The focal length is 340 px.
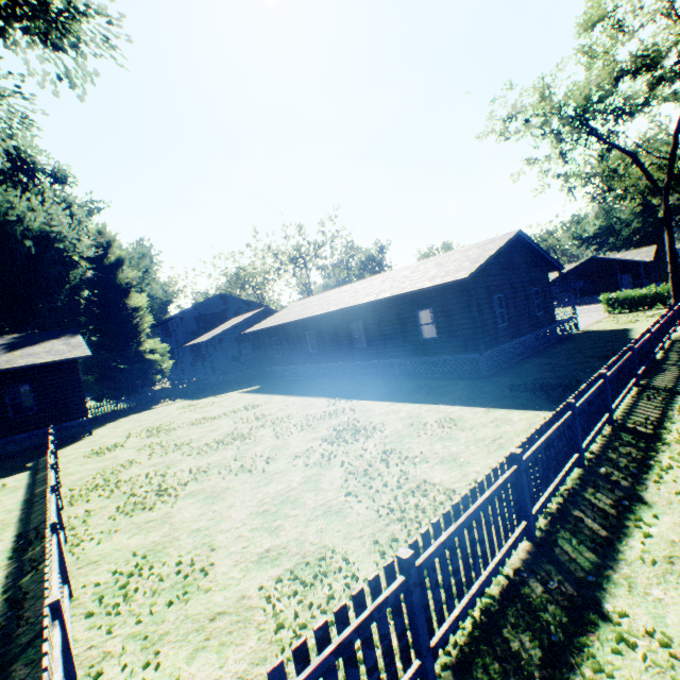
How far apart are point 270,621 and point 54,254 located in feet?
113

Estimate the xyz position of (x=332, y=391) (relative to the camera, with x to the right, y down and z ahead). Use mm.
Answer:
(-443, 2868, 18922)

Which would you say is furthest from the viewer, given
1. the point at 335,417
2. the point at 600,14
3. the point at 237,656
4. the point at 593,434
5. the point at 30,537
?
the point at 600,14

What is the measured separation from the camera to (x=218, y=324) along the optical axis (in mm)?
41688

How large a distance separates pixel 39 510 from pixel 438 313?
1609 cm

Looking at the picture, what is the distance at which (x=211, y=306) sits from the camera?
41.4 m

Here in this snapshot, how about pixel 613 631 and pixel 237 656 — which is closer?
pixel 613 631

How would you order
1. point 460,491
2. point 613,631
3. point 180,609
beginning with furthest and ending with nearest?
point 460,491
point 180,609
point 613,631

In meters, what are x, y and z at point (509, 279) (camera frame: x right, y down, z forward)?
(8.93, -3.16, 17.92)

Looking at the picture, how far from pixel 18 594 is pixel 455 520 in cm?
738

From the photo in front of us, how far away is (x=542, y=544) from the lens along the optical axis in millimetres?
4660

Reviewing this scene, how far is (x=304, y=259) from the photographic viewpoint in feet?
189

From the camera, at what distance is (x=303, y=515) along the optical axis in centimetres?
655

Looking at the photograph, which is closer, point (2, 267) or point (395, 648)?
point (395, 648)

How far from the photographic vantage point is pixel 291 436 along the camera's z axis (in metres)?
11.9

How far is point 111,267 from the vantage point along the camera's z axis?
93.5ft

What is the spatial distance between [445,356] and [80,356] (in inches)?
751

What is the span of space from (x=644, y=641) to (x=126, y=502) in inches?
400

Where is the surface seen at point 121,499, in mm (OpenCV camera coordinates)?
(-5810, 4255, 9047)

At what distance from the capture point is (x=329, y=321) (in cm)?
2286

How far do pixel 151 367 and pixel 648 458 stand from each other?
30929 millimetres

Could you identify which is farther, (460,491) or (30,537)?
(30,537)

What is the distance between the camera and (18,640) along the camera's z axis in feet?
15.5
